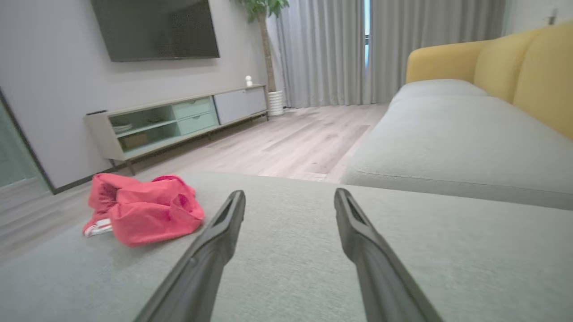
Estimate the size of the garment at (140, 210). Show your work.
Actual size ≈ 18.1 cm
Opposite edges: (93, 209), (203, 212)
Size in pixels = sqrt((203 - 93)^2 + (212 - 209)^2) = 110 px
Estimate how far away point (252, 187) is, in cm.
44.8
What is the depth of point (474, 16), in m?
2.39
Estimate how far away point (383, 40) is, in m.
2.94
